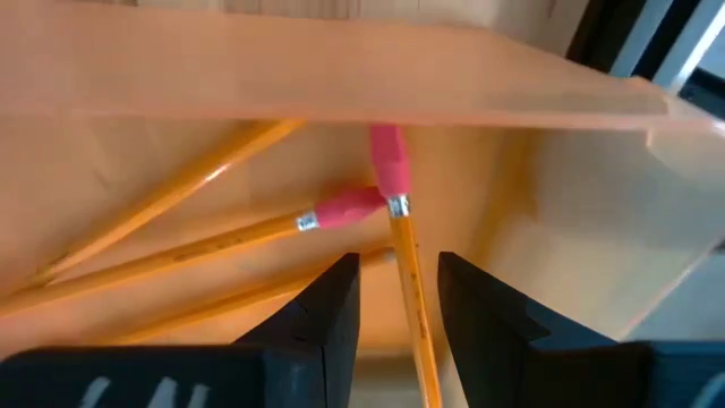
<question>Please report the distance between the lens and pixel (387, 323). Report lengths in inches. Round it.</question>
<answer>8 inches.</answer>
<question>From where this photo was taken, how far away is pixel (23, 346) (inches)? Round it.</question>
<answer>7 inches.</answer>
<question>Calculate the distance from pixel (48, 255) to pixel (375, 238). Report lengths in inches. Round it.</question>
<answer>5 inches.</answer>
